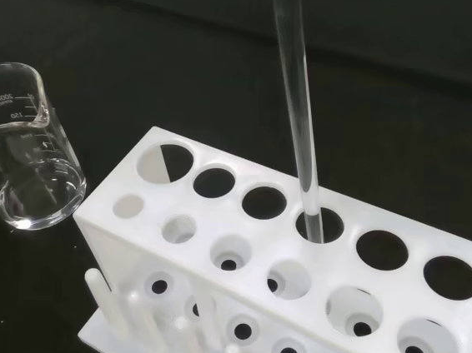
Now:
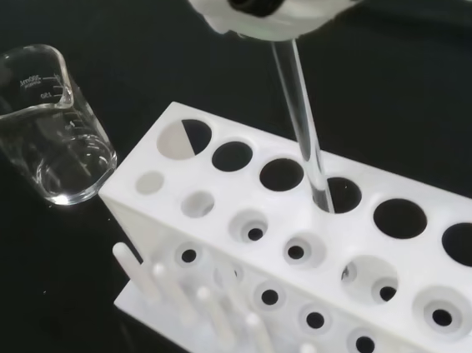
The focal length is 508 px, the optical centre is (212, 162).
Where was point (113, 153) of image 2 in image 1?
[83, 179]
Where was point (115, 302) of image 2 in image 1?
[79, 334]
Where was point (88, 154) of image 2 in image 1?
[55, 179]
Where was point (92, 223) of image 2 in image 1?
[57, 250]
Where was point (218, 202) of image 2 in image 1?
[199, 228]
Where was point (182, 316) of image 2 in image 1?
[151, 350]
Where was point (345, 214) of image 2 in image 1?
[328, 244]
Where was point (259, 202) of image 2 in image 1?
[242, 230]
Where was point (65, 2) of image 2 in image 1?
[37, 26]
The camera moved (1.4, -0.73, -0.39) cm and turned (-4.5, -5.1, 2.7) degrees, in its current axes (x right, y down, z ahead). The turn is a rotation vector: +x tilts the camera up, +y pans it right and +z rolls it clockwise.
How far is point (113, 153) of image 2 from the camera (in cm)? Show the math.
Same point in image 1: (83, 179)
Lens distortion: small
Corrected for the turn = (83, 179) rotated by (4.5, 5.1, -2.7) degrees = (130, 144)
Parallax in x = 130 - 113 = 17 px
Pixels from centre = 130 - 212 = -82 px
Depth = (focal length * move right - pixels from centre * move ahead) / parallax = (508 * 1.4 - (-82) * (-0.39)) / 17 = (711.2 - 31.98) / 17 = 679.22 / 17 = 40.0 cm
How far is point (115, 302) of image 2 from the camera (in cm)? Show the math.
Same point in image 1: (79, 334)
Lens distortion: small
Corrected for the turn = (79, 334) rotated by (4.5, 5.1, -2.7) degrees = (136, 293)
Parallax in x = 136 - 115 = 21 px
Pixels from centre = 136 - 212 = -76 px
Depth = (focal length * move right - pixels from centre * move ahead) / parallax = (508 * 1.4 - (-76) * (-0.39)) / 21 = (711.2 - 29.64) / 21 = 681.56 / 21 = 32.5 cm
